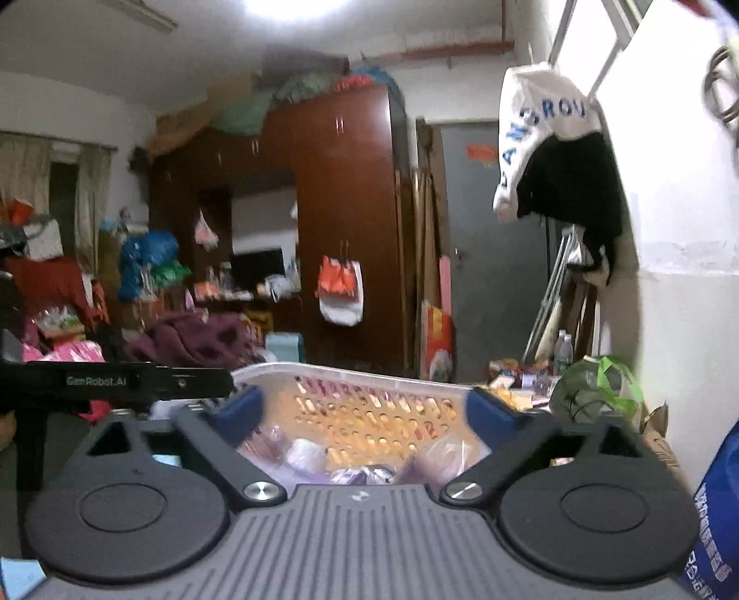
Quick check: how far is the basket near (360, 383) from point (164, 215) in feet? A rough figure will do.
11 feet
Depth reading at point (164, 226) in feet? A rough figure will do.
10 feet
